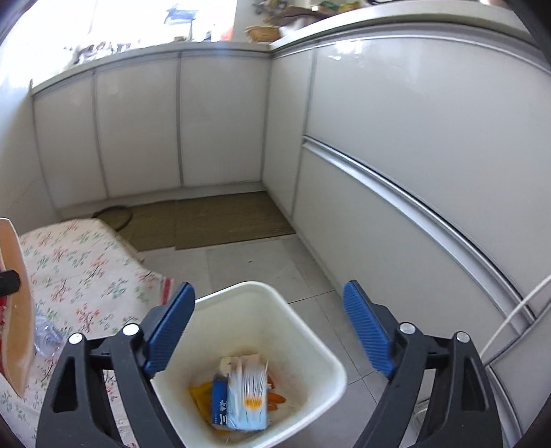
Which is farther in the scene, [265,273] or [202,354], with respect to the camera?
[265,273]

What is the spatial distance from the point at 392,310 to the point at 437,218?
0.21 m

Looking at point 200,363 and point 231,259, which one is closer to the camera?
point 200,363

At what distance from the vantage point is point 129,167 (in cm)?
81.2

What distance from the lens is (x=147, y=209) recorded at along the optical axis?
92.5 centimetres

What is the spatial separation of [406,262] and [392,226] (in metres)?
0.07

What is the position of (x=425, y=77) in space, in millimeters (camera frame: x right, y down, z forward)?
(243, -236, 226)

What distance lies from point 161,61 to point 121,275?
839mm

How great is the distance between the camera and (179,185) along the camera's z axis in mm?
962

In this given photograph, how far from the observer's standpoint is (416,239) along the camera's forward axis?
314 millimetres

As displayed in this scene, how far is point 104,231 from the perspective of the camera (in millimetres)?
387

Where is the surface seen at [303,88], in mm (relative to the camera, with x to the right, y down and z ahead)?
(91, -427, 585)

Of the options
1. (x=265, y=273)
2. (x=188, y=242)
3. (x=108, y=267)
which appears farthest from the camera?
(x=188, y=242)

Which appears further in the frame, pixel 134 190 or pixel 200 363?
pixel 134 190

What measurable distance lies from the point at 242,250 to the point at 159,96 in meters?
0.73

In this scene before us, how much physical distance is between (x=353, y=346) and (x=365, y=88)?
620 mm

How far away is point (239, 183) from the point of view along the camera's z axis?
1.07 meters

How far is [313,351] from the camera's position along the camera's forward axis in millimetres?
252

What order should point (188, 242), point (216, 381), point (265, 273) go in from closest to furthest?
point (216, 381) → point (265, 273) → point (188, 242)

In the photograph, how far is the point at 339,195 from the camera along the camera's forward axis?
0.52m

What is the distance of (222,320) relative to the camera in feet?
1.05

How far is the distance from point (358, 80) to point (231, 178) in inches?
30.92

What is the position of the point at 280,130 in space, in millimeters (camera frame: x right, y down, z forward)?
(23, -366, 795)
